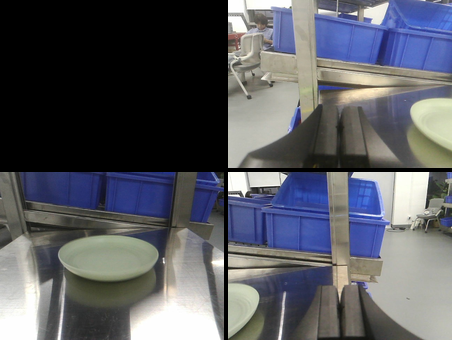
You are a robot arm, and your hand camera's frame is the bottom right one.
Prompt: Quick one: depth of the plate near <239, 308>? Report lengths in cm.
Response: 37.6

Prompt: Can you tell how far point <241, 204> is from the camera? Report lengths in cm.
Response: 69.4

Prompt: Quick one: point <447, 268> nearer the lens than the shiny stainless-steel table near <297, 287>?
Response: no

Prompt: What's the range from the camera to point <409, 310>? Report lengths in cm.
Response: 163.2

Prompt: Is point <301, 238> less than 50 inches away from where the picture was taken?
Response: yes

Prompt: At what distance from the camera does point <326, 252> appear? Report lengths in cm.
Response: 67.7

